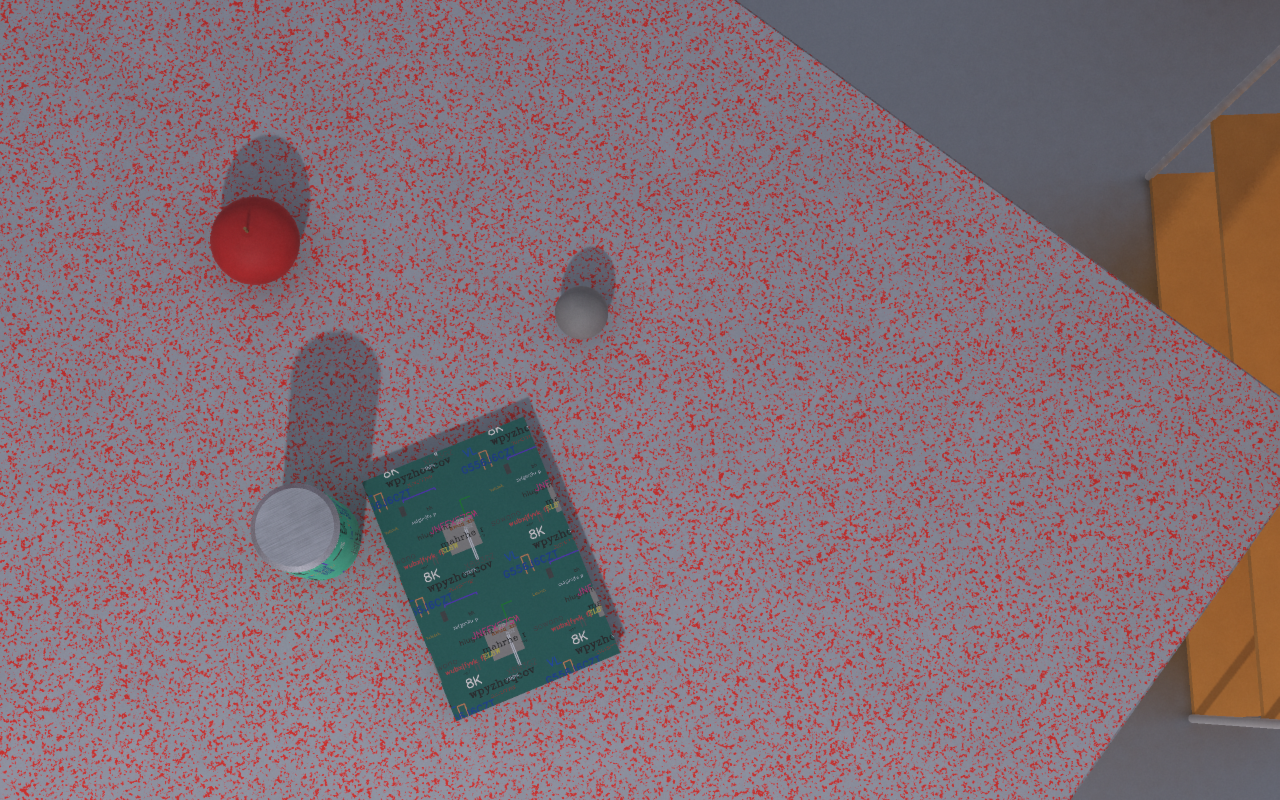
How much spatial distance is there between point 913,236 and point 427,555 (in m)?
0.47

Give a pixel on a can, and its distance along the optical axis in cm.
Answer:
(305, 532), 139.4 cm

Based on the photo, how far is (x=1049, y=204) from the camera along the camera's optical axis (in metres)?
2.53

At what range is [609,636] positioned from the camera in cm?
149.0

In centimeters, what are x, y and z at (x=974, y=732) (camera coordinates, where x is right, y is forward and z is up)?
(26.4, 149.9, -26.2)

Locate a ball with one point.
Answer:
(581, 312)

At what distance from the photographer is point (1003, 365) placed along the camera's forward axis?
1.54 meters

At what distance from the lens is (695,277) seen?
1.55 meters

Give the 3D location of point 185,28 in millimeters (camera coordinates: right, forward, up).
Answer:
(-377, 1576, 308)

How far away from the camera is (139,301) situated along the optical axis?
1542mm

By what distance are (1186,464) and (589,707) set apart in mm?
518

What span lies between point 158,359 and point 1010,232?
701 mm

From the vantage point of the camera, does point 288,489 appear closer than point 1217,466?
Yes

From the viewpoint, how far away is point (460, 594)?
4.901 feet

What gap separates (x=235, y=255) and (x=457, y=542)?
0.28m

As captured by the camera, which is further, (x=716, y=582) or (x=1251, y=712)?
(x=1251, y=712)

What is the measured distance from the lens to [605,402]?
1.53 meters

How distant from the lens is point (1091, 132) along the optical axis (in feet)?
8.34

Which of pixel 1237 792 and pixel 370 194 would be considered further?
pixel 1237 792
